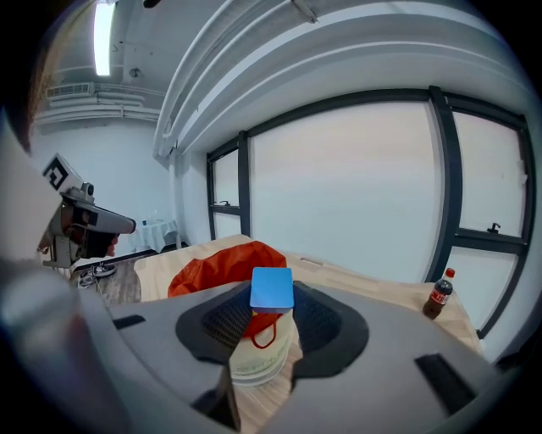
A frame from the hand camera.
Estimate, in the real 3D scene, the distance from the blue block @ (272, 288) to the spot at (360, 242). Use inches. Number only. 35.3
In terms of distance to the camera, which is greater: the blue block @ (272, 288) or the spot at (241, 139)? spot at (241, 139)
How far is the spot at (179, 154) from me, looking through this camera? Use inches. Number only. 81.2
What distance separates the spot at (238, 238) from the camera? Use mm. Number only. 973
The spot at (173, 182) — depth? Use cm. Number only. 206.3
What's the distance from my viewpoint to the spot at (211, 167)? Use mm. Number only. 1869
